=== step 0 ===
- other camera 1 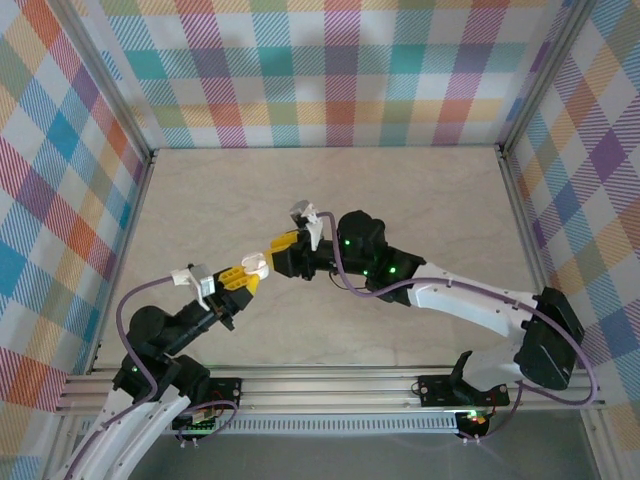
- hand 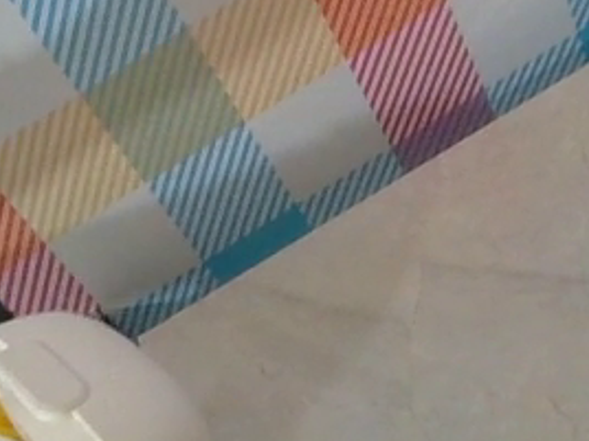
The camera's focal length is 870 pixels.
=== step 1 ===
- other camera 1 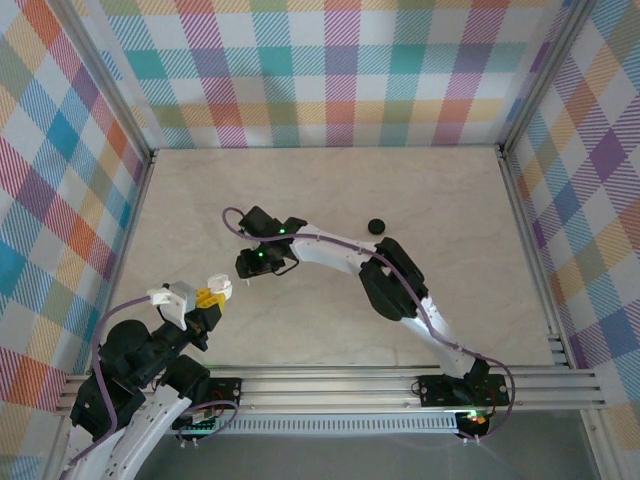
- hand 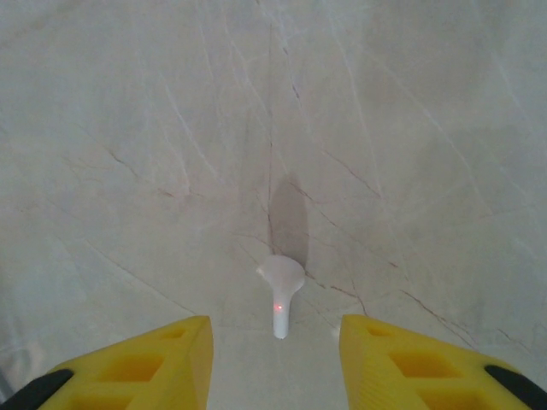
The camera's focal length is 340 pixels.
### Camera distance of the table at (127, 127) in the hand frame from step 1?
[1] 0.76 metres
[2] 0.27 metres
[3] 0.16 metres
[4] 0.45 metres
[3] 0.16 metres

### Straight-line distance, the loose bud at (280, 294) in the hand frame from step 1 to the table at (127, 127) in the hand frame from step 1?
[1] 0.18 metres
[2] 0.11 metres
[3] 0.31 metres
[2] 0.11 metres

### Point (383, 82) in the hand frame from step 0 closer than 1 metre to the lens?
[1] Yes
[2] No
[1] Yes

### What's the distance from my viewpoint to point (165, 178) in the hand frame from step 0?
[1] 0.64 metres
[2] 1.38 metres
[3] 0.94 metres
[1] 0.64 metres

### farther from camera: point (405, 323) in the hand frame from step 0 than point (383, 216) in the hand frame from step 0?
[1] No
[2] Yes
[1] No

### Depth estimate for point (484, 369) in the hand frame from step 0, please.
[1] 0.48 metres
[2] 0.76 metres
[1] 0.48 metres

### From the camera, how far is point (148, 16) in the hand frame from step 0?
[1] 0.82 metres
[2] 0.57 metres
[2] 0.57 metres

